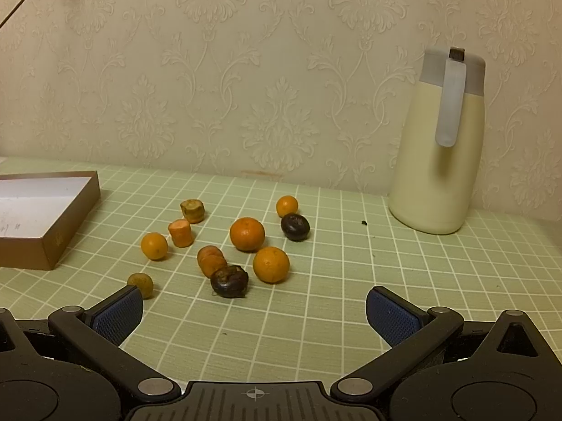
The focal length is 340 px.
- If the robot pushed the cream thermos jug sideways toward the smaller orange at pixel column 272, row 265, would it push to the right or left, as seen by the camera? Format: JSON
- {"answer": "left"}
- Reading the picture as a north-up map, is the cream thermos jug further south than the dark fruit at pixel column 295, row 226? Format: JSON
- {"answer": "no"}
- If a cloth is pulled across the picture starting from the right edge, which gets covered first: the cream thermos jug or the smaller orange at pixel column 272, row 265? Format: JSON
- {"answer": "the cream thermos jug"}
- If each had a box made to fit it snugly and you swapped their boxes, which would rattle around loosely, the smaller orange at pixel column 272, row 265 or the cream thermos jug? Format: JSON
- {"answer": "the smaller orange"}
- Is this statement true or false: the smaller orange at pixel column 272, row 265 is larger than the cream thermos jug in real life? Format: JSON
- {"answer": "false"}
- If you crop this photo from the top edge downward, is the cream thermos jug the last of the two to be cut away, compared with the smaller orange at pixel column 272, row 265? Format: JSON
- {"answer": "no"}
